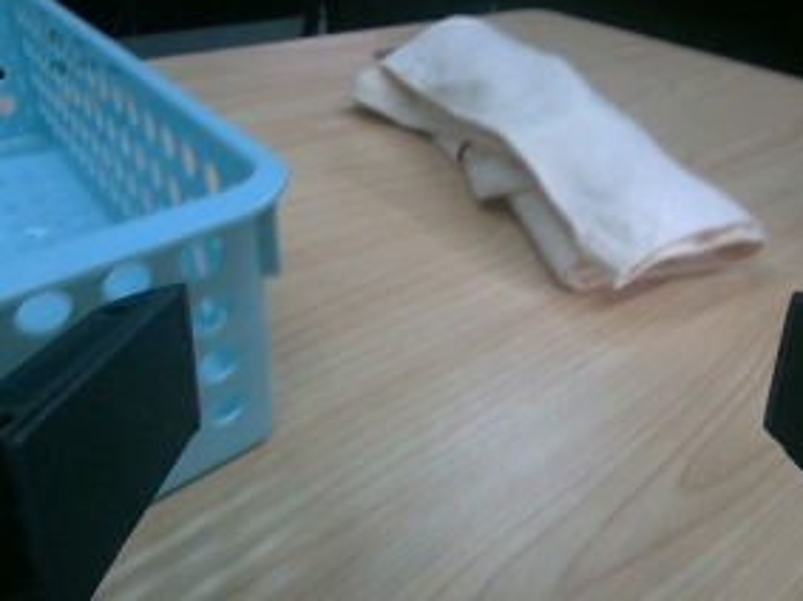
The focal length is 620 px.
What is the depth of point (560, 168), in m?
0.252
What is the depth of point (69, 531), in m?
0.062
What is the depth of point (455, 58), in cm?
34.2
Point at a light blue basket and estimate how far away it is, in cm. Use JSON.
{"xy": [146, 163], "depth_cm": 20.1}
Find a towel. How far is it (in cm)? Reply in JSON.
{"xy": [557, 157], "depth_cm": 25.5}
